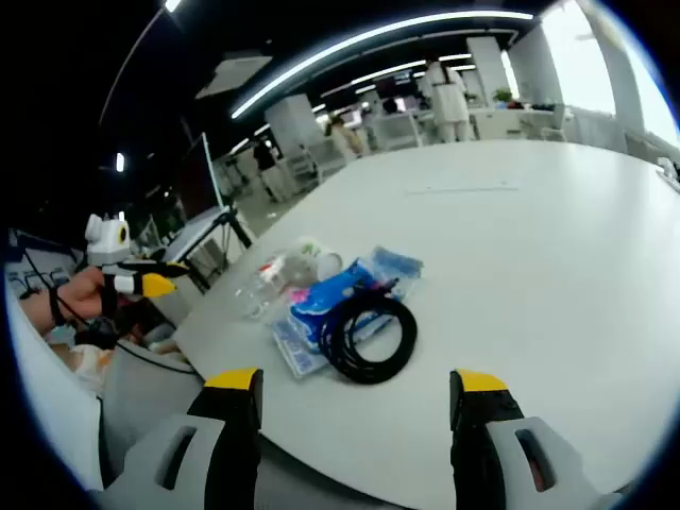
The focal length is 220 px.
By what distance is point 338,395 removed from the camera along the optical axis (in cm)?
20.8

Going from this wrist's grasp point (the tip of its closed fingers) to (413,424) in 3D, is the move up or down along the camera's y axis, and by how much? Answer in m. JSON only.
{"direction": "down", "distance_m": 0.087}

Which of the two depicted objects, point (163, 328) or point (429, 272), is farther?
point (163, 328)

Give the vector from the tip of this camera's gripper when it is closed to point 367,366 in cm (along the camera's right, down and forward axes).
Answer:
(0.6, 4.9, 8.8)

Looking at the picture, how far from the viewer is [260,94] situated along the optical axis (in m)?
3.266

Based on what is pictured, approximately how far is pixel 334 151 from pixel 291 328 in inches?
89.48

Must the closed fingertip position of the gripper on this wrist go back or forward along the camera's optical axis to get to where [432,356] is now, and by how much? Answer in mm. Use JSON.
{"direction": "forward", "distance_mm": 79}

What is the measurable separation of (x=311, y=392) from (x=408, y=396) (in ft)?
0.349

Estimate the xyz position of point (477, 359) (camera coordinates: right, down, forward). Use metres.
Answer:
(0.126, 0.093, 0.182)

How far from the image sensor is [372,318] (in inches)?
10.35

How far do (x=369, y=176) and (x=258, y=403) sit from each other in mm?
811

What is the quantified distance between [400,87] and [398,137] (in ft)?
3.065

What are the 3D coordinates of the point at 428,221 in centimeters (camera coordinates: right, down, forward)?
(15.0, -8.3, 40.6)

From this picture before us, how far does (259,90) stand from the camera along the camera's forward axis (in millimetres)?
3191

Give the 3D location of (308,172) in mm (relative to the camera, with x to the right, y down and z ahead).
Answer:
(-665, -1486, 3369)

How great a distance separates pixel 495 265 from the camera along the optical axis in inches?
10.34

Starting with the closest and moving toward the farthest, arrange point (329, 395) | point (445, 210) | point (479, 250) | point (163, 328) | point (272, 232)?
point (329, 395) < point (479, 250) < point (445, 210) < point (272, 232) < point (163, 328)

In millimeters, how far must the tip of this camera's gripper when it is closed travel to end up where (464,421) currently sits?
75

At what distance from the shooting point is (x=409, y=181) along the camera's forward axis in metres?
0.616

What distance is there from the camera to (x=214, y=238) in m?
1.629

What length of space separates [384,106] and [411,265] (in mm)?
2755

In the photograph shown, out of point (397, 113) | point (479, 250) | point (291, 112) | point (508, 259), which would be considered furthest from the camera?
point (291, 112)

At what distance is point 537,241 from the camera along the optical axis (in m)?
0.257

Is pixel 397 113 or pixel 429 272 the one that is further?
pixel 397 113

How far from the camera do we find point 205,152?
0.464 m

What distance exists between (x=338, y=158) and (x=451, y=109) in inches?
56.48

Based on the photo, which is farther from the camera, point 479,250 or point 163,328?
point 163,328
